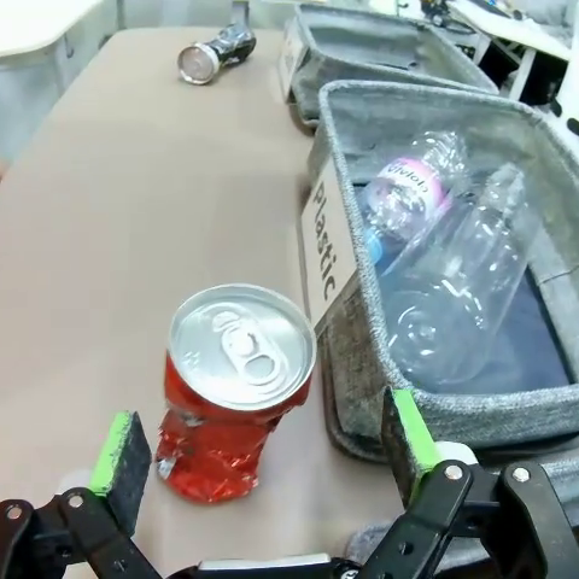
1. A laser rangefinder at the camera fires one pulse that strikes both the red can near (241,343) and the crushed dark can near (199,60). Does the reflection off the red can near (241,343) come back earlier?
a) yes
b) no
a
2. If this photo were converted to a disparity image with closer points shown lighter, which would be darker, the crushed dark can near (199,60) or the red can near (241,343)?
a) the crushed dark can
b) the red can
a
